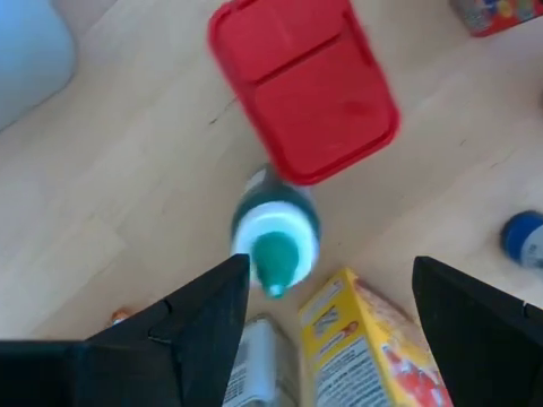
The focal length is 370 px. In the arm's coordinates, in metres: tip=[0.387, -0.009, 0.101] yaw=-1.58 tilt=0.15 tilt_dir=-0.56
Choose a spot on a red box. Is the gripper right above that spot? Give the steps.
Red box: pixel (289, 44)
Where the gripper would land: (324, 258)
Error right in the image ≈ -0.011 m
Error up in the image ≈ 0.068 m
Image right, in the arm's axes = (cos(yaw), sin(yaw)) = (cos(-1.58), sin(-1.58)) = (-0.009, -1.000)
Image up, in the arm's axes = (-sin(yaw), cos(yaw)) = (1.000, -0.009)
Move = error right · image right + error up · image up = -0.011 · (-0.009, -1.000) + 0.068 · (1.000, -0.009) = (0.068, 0.010) m
Goal = tip + move = (0.387, -0.009) + (0.068, 0.010) = (0.455, 0.001) m
Length of the move = √(0.068² + 0.010²) = 0.069 m
Lined up (within 0.02 m)? 0.069 ≥ 0.02, so no
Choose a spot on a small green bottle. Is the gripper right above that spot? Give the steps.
Small green bottle: pixel (276, 224)
Where the gripper would land: (324, 258)
Error right in the image ≈ -0.015 m
Error up in the image ≈ 0.012 m
Image right, in the arm's axes = (cos(yaw), sin(yaw)) = (cos(-1.58), sin(-1.58)) = (-0.009, -1.000)
Image up, in the arm's axes = (-sin(yaw), cos(yaw)) = (1.000, -0.009)
Move = error right · image right + error up · image up = -0.015 · (-0.009, -1.000) + 0.012 · (1.000, -0.009) = (0.012, 0.015) m
Goal = tip + move = (0.387, -0.009) + (0.012, 0.015) = (0.399, 0.006) m
Length of the move = √(0.012² + 0.015²) = 0.019 m
Lined up (within 0.02 m)? 0.019 < 0.02, so yes
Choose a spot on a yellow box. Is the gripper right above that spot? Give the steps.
Yellow box: pixel (367, 352)
Where the gripper would land: (324, 258)
Error right in the image ≈ 0.022 m
Error up in the image ≈ -0.051 m
Image right, in the arm's axes = (cos(yaw), sin(yaw)) = (cos(-1.58), sin(-1.58)) = (-0.009, -1.000)
Image up, in the arm's axes = (-sin(yaw), cos(yaw)) = (1.000, -0.009)
Move = error right · image right + error up · image up = 0.022 · (-0.009, -1.000) + (-0.051) · (1.000, -0.009) = (-0.051, -0.022) m
Goal = tip + move = (0.387, -0.009) + (-0.051, -0.022) = (0.336, -0.031) m
Length of the move = √((-0.051)² + (-0.022)²) = 0.056 m
Lined up (within 0.02 m)? 0.056 ≥ 0.02, so no
